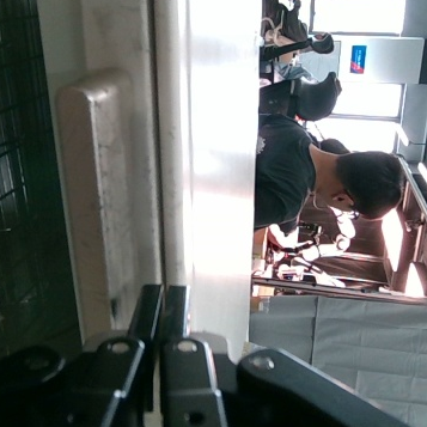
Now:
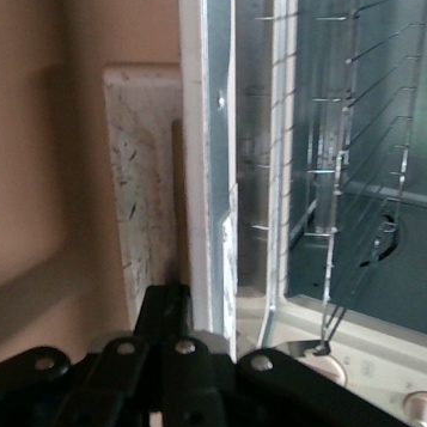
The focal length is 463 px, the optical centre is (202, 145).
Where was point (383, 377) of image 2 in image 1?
out of view
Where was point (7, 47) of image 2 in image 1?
out of view
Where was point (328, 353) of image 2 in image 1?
out of view
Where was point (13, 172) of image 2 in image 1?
out of view
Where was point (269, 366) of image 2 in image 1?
on the gripper
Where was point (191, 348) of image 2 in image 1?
on the gripper
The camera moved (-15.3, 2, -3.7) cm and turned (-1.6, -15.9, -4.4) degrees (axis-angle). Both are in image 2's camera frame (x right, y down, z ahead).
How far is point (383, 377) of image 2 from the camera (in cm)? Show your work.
Same point in image 1: out of view, so can't triangulate
Depth by eye ≈ 30.3 cm
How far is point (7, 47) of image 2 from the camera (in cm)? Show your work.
Same point in image 1: out of view, so can't triangulate
Depth by eye ≈ 15.5 cm
